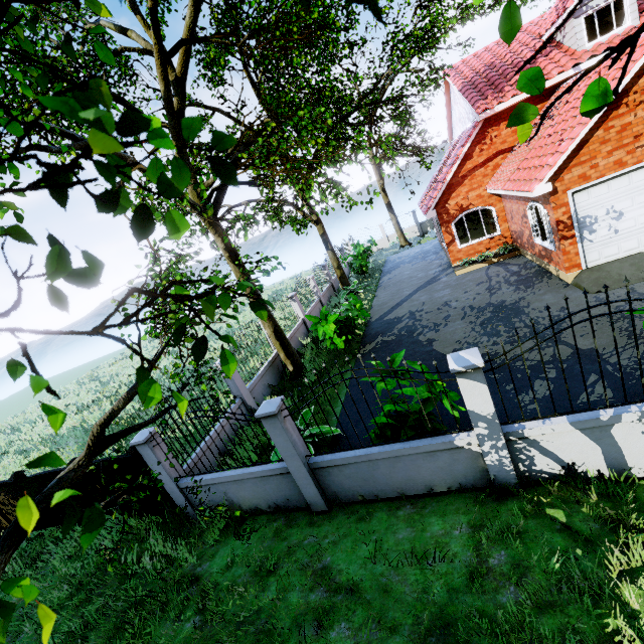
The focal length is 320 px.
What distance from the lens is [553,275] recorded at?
11.6 m

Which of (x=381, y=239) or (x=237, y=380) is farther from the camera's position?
(x=381, y=239)

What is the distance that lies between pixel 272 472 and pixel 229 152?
8571 mm

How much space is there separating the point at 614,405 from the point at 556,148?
882cm

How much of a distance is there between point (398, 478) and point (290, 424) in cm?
210

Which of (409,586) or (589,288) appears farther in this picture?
(589,288)

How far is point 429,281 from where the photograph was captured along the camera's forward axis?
56.3 ft

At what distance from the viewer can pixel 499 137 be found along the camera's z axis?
47.1 feet

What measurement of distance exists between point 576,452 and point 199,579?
21.5 ft

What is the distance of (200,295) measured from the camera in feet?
2.35

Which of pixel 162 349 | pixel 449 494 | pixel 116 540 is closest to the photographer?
pixel 162 349

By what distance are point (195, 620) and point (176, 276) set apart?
5505mm

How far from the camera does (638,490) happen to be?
14.1 ft

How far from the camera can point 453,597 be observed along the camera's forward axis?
13.1 feet

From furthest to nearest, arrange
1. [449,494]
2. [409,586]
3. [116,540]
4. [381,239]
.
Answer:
1. [381,239]
2. [116,540]
3. [449,494]
4. [409,586]

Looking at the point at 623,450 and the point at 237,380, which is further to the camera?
the point at 237,380

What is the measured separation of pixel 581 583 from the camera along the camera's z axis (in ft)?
11.6

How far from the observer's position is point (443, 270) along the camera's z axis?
1794cm

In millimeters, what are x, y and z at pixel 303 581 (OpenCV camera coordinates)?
(-286, 3983, 4949)

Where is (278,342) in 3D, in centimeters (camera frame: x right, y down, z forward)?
(-160, 75, 1173)

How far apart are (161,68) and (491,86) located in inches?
547

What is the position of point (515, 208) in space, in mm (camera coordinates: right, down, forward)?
(8196, -4790, 13625)

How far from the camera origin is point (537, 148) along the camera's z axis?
1114cm
